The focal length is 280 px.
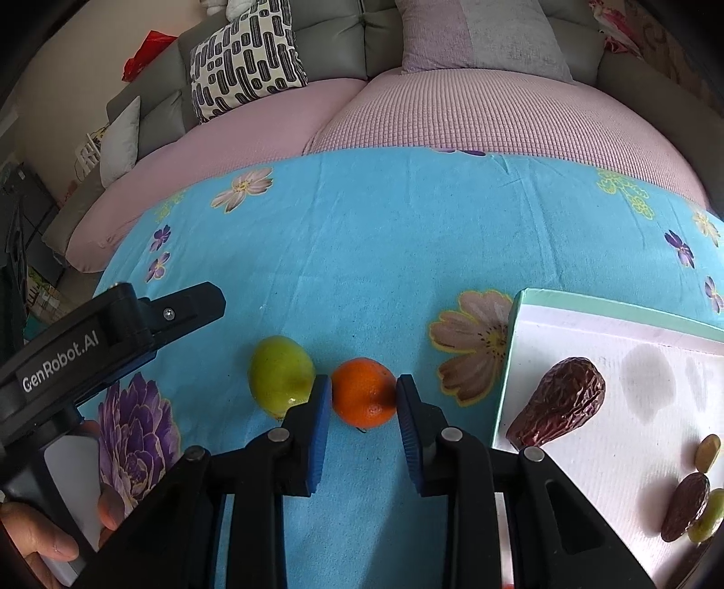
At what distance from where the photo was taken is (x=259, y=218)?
0.829ft

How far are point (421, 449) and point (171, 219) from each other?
1.356 feet

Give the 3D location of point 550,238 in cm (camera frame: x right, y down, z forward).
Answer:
(14.2, -5.6, 16.8)

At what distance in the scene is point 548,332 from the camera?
0.443 feet

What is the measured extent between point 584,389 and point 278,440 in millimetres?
127

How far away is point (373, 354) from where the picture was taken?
162mm

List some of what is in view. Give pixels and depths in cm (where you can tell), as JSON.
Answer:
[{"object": "smaller date", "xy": [686, 508]}, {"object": "green lime", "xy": [282, 377], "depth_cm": 13.6}, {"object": "orange", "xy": [364, 392], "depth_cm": 12.3}, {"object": "black-and-white patterned cushion", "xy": [247, 59]}, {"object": "shallow white tray", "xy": [634, 345]}, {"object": "large brown date", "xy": [561, 401], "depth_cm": 9.6}]

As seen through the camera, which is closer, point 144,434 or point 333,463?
point 333,463

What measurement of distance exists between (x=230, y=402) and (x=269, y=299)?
81 millimetres

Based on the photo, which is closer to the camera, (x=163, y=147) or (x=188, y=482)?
(x=188, y=482)

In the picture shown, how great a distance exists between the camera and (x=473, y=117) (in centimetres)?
28.2

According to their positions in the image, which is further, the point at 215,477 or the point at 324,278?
the point at 324,278

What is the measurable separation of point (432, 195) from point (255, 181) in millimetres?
212

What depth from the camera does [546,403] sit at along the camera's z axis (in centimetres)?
10.1

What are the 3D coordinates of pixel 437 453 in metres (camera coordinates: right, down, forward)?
(0.023, 0.042, 0.073)

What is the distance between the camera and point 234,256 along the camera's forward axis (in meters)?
0.23

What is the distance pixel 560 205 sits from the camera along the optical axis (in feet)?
0.59

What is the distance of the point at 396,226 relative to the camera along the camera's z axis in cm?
20.6
